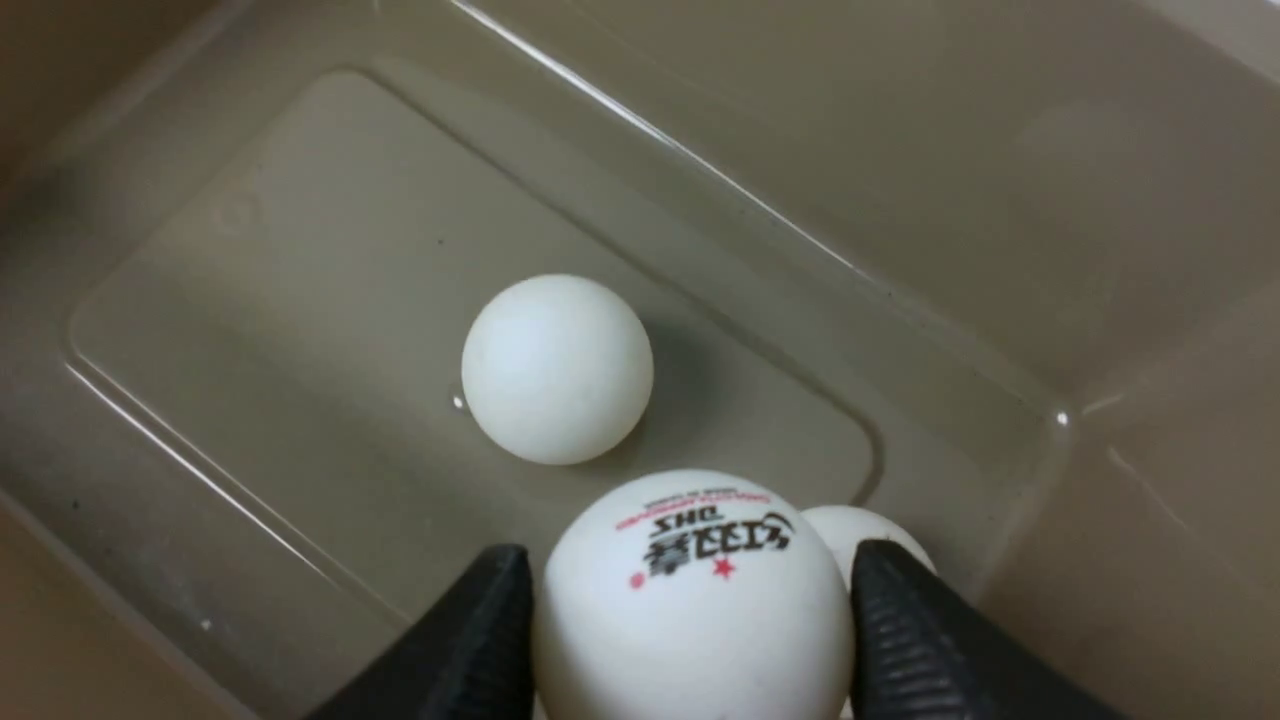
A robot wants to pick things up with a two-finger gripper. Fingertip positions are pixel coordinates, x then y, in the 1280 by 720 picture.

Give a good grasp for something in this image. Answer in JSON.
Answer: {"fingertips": [[420, 410], [697, 385]]}

